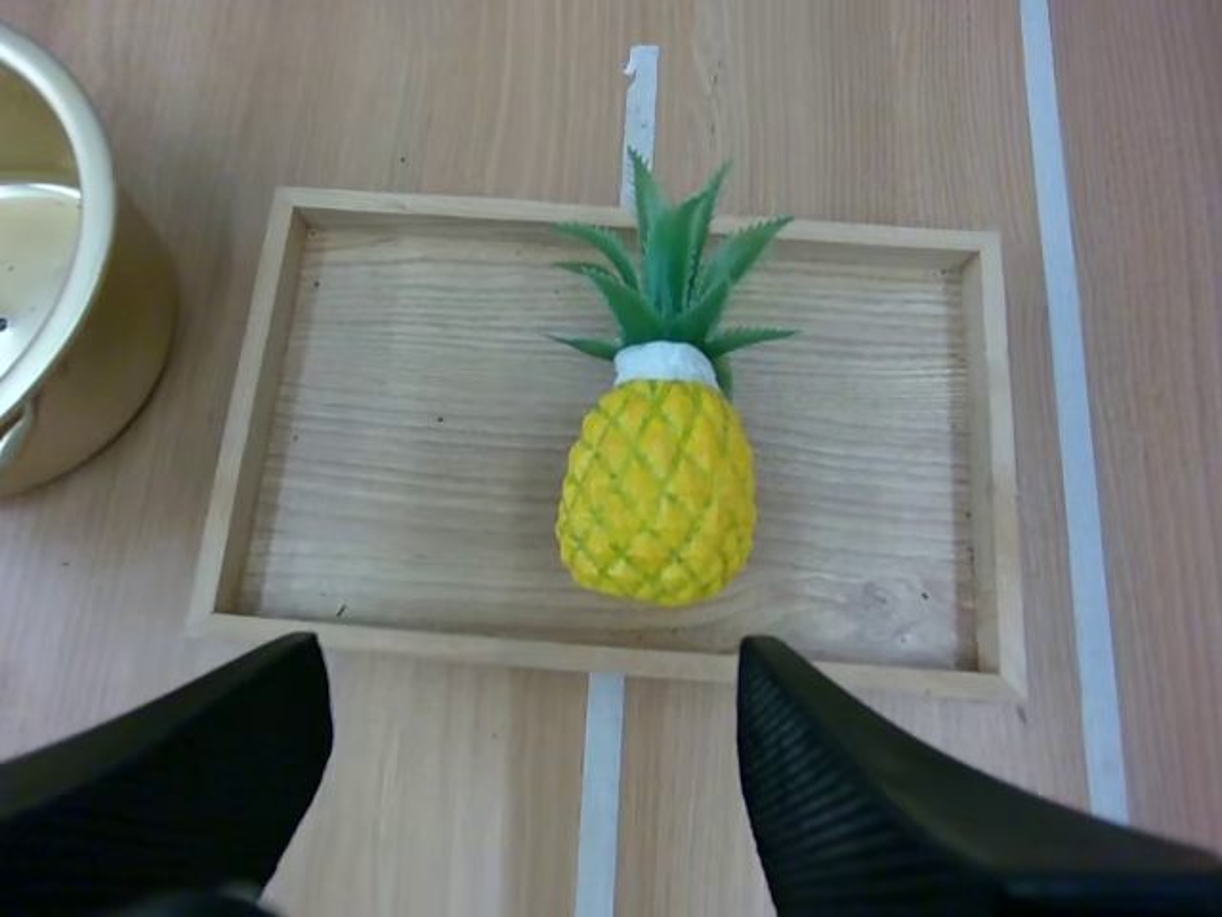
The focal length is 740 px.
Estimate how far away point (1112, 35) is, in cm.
30.5
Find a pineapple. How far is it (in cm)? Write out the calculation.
Location: (655, 524)
Opposite edges: (663, 604), (677, 205)
Apparent span = sqrt((677 - 663)^2 + (604 - 205)^2) = 399 px
Actual span: about 11.0 cm
Depth = focal length * actual span / apparent span = 740 * 11.0 / 399 = 20.4 cm
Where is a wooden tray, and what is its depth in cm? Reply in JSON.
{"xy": [405, 411], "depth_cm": 26.1}
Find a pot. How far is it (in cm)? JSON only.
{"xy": [86, 276], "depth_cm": 20.5}
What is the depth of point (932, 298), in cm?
26.9
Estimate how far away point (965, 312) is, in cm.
26.5
